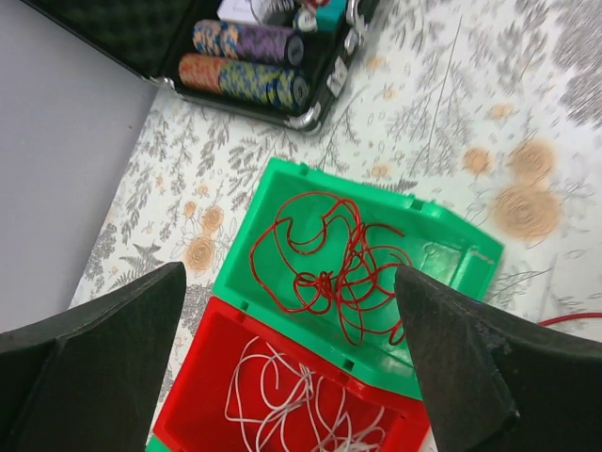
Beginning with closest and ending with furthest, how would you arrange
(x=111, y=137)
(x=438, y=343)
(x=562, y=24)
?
(x=438, y=343) < (x=562, y=24) < (x=111, y=137)

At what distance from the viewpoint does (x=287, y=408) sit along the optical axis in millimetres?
317

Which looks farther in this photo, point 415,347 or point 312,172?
point 312,172

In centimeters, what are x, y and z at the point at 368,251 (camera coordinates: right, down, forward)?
(6.3, 1.9, 31.1)

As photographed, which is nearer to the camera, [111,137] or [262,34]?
[262,34]

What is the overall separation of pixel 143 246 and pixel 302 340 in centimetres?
28.4

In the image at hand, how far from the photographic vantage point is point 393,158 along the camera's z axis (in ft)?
1.103

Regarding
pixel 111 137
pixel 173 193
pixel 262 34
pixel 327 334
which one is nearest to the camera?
pixel 327 334

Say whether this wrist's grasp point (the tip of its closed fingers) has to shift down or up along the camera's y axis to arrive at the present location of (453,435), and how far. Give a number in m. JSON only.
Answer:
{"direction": "down", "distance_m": 0.037}

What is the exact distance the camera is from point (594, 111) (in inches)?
10.78

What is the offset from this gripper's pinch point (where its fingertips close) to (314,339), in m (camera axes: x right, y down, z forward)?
(0.016, 0.056, 0.100)

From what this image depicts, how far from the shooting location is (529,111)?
11.57 inches

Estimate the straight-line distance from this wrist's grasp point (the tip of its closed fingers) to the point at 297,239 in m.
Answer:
0.203

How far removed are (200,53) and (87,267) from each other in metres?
0.315

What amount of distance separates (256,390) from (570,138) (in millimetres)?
331

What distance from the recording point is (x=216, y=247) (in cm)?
40.4

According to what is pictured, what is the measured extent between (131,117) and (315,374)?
40.9 cm

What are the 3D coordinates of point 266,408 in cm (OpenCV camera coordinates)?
(-2.4, 16.0, 32.9)

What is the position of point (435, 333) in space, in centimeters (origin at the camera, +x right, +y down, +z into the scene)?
(4.2, 3.1, 10.9)

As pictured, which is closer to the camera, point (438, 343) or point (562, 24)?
point (438, 343)

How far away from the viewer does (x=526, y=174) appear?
0.934 ft

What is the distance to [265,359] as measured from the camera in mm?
340

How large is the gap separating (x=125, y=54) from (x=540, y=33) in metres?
0.414

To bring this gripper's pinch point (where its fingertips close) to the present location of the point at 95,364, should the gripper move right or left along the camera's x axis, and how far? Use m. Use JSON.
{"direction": "left", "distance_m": 0.044}

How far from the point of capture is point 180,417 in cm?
29.5

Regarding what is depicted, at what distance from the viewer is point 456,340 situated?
0.314 feet

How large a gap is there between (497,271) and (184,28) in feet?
1.418
